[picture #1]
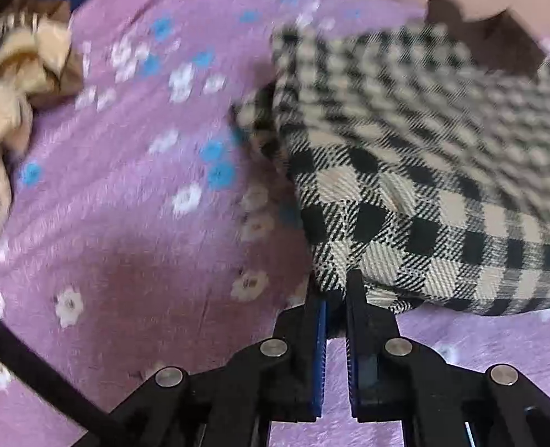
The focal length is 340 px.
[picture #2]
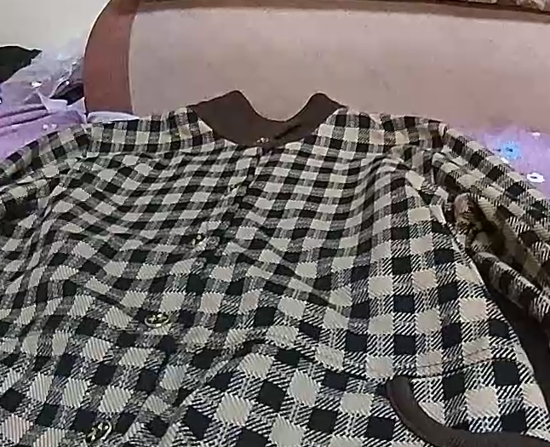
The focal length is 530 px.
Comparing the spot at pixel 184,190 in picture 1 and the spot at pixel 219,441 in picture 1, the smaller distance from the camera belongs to the spot at pixel 219,441 in picture 1.
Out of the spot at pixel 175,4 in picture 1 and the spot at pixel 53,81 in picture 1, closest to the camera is the spot at pixel 53,81 in picture 1.
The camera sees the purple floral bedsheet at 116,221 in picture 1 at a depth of 22.1 cm.
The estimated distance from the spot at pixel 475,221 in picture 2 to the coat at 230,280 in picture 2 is 17.5 cm.
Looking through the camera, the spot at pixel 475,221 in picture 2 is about 35.3 cm away.
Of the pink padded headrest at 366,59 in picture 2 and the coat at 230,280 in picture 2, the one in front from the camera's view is the coat.
